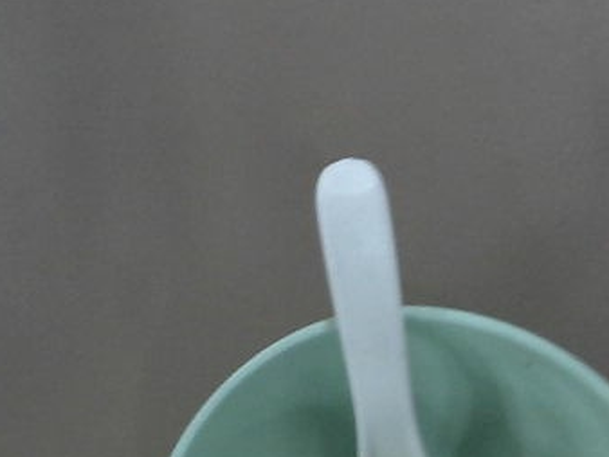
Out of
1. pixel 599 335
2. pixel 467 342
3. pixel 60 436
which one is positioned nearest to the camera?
pixel 467 342

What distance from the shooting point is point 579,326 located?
9.65 inches

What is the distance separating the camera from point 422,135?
0.273m

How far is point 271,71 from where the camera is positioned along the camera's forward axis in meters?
0.295

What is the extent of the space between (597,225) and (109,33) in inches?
7.55

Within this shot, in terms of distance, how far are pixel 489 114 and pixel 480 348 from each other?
8.7cm

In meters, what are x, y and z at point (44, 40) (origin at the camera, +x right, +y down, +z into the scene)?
(-0.103, -0.074, 0.327)

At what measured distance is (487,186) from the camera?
26.3 cm

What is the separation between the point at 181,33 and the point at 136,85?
0.084 ft

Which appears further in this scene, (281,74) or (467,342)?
(281,74)

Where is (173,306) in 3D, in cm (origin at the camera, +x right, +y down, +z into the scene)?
(-4.4, 2.7, 28.4)

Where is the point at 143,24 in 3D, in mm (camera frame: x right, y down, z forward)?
(-61, -78, 316)

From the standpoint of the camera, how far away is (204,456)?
22.5 centimetres

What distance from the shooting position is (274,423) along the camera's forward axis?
23.5cm

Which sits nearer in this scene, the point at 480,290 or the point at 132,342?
the point at 480,290

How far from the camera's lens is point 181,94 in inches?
11.94

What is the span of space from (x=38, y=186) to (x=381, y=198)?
5.17 inches

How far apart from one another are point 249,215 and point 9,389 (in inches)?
4.16

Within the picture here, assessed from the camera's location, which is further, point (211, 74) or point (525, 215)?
point (211, 74)

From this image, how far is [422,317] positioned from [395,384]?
0.089 feet

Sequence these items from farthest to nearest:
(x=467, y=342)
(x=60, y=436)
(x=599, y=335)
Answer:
1. (x=60, y=436)
2. (x=599, y=335)
3. (x=467, y=342)

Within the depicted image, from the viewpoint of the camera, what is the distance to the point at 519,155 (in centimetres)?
26.2

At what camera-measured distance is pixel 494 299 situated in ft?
0.833
